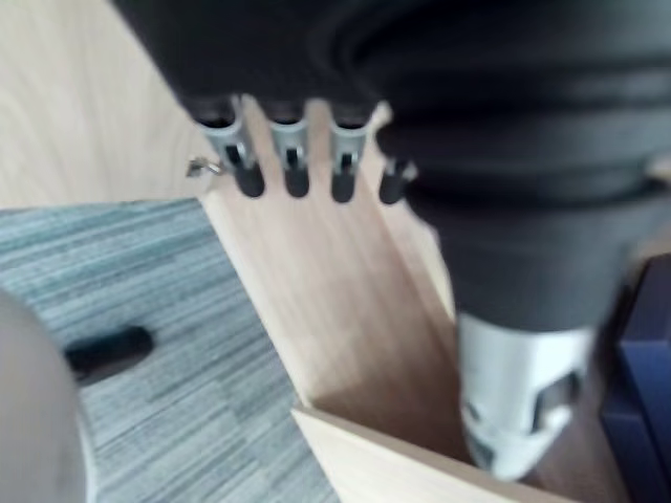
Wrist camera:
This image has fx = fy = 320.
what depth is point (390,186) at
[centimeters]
The estimated depth of point (390,186) from the camera is 13.4 cm.
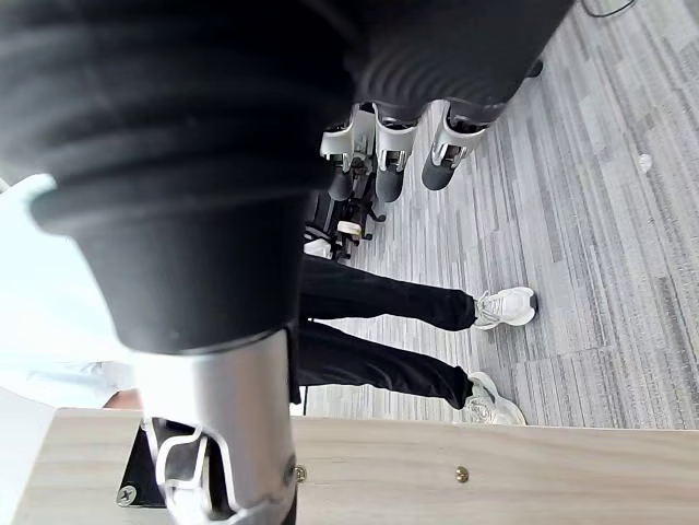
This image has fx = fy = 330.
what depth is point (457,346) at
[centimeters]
The estimated depth of point (457,346) from the camera is 139.0 cm.
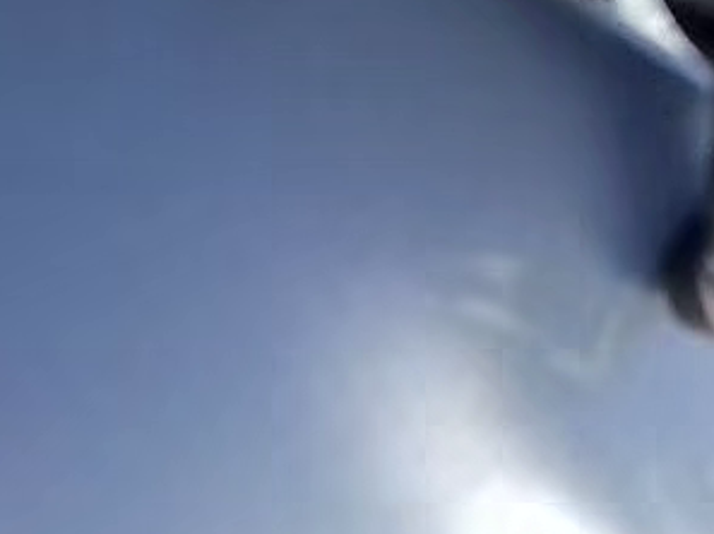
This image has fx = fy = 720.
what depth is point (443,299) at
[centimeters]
The estimated depth of point (443,299) from the camera is 9.2 cm.
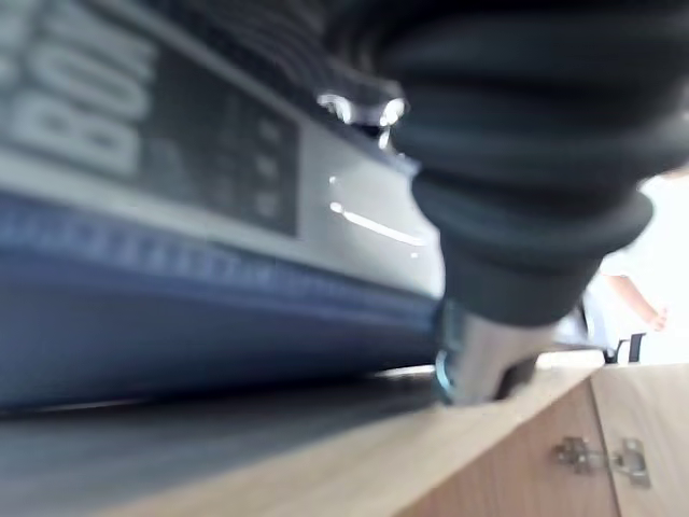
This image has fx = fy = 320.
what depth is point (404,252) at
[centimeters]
The estimated depth of point (404,252) from the camera is 7.6 cm.
